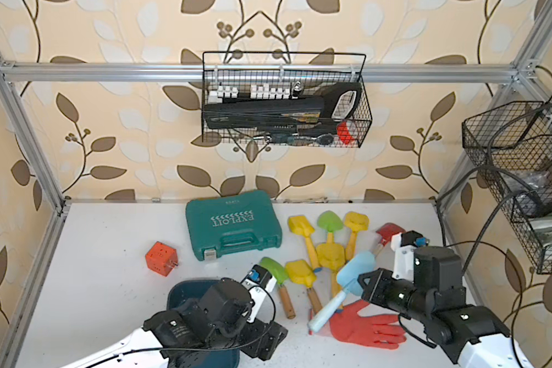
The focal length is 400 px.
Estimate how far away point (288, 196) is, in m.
1.254
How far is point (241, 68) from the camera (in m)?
0.921
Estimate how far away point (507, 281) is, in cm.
100.1
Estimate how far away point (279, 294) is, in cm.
101.4
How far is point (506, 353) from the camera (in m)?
0.514
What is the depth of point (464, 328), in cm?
55.2
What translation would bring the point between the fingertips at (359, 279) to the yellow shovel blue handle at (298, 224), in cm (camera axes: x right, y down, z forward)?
-6.2, -12.4, 33.6
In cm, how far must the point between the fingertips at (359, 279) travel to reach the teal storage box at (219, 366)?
33.8
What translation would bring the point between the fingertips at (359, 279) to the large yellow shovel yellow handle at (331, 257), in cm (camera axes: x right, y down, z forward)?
0.4, -3.6, 23.4
